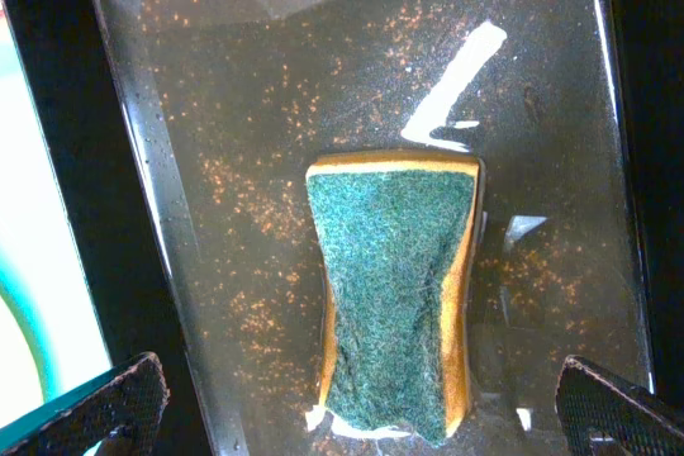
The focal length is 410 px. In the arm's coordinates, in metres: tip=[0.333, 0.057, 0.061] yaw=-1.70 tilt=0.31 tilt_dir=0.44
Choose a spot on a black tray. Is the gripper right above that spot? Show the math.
Black tray: pixel (647, 190)
Spot straight below the gripper: (377, 319)
Gap right in the picture ≈ 0.083 m
Gap up in the picture ≈ 0.040 m
Picture right, in the arm's axes = (cos(yaw), sin(yaw)) = (cos(-1.70), sin(-1.70)) = (-0.129, -0.992)
Picture up, in the arm's axes = (-sin(yaw), cos(yaw)) = (0.992, -0.129)
Move = gap right × picture right + gap up × picture up = 0.083 × (-0.129, -0.992) + 0.040 × (0.992, -0.129) = (0.029, -0.087) m
New position = tip + move = (0.333, 0.057) + (0.029, -0.087) = (0.362, -0.030) m
Distance to move = √(0.029² + (-0.087)²) = 0.092 m
Lined up (within 0.02 m)? 0.092 ≥ 0.02, so no
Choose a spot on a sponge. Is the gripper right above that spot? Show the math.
Sponge: pixel (393, 298)
Spot straight below the gripper: (377, 319)
Gap right in the picture ≈ 0.005 m
Gap up in the picture ≈ 0.007 m
Picture right, in the arm's axes = (cos(yaw), sin(yaw)) = (cos(-1.70), sin(-1.70)) = (-0.129, -0.992)
Picture up, in the arm's axes = (-sin(yaw), cos(yaw)) = (0.992, -0.129)
Move = gap right × picture right + gap up × picture up = 0.005 × (-0.129, -0.992) + 0.007 × (0.992, -0.129) = (0.006, -0.006) m
New position = tip + move = (0.333, 0.057) + (0.006, -0.006) = (0.339, 0.051) m
Distance to move = √(0.006² + (-0.006)²) = 0.008 m
Lined up (within 0.02 m)? 0.008 < 0.02, so yes
